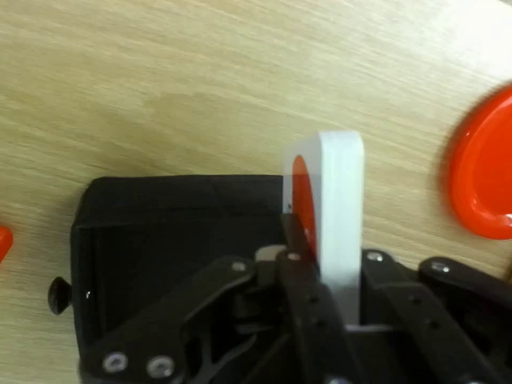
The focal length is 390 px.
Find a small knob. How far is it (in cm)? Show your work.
Location: (60, 291)
Edges: (60, 277), (60, 313)
Span in the image = 313 − 277 = 36 px
True span ≈ 2.3 cm
Distance from the camera = focal length × true span ÷ span in the image = 390 × 2.3 ÷ 36 = 24.9 cm
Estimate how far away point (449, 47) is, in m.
0.275
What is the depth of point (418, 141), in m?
0.301
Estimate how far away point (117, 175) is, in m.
0.265
